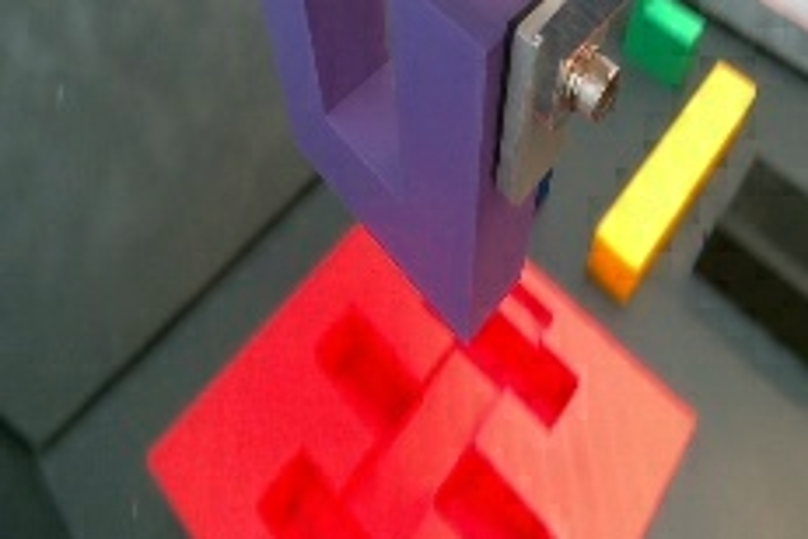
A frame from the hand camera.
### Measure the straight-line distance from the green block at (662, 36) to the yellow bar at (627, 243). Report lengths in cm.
19.4 cm

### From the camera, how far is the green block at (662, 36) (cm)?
51.3 cm

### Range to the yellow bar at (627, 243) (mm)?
403 mm

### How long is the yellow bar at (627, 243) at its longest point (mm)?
209 mm

